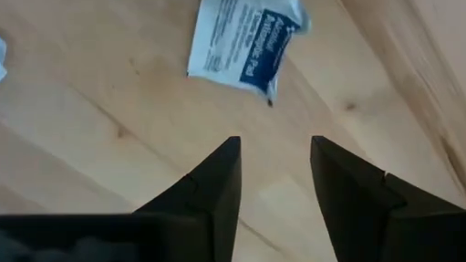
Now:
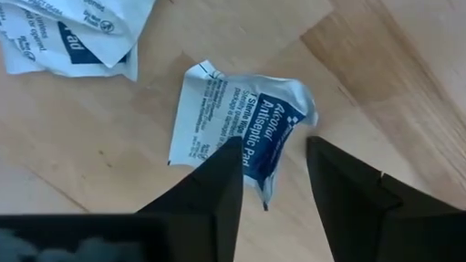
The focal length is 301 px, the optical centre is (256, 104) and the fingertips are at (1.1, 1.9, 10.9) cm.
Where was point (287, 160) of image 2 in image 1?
[288, 62]
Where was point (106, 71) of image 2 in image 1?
out of view
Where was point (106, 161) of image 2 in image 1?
[135, 68]
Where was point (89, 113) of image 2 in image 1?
[123, 20]
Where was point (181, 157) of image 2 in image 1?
[197, 69]
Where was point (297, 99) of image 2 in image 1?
[294, 11]
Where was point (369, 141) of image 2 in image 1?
[354, 47]
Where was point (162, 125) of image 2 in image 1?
[186, 34]
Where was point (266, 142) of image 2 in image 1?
[268, 54]
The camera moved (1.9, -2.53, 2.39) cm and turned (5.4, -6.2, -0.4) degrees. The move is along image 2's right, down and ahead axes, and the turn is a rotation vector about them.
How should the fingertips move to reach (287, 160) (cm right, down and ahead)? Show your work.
In image 1: (288, 62)
Lens distortion: small
Without the rotation = (288, 62) rotated by (-5.4, 6.2, 0.4) degrees = (321, 91)
Disparity in y = 91 - 160 = -69 px
Pixels from centre = 91 - 104 = -13 px
Depth = (focal length × move down - pixels from centre × move ahead) / disparity = (301 × (-2.53) - (-13) × 2.39) / (-69) = (-761.53 - (-31.07)) / (-69) = -730.46 / (-69) = 10.6 cm
Right of the camera = (x - centre x) × depth / focal length = (287 - 256) × 10.6 / 301 = 1.1 cm
Down from the camera = (y - centre y) × depth / focal length = (160 - 104) × 10.6 / 301 = 2.0 cm
Offset = (right, down, depth) - fingertips = (1.1, 2.0, 10.6) - (1.1, 1.9, 10.9) = (0.0, 0.1, -0.3) cm
Between the fingers? yes
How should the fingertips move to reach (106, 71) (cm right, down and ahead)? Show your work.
In image 1: out of view, so can't triangulate
Estimated depth ≈ 9.5 cm
Right of the camera = (x - centre x) × depth / focal length = (106 - 256) × 9.5 / 301 = -4.7 cm
Down from the camera = (y - centre y) × depth / focal length = (71 - 104) × 9.5 / 301 = -1.0 cm
Offset = (right, down, depth) - fingertips = (-4.7, -1.0, 9.5) - (1.1, 1.9, 10.9) = (-5.8, -2.9, -1.4) cm
Between the fingers? no
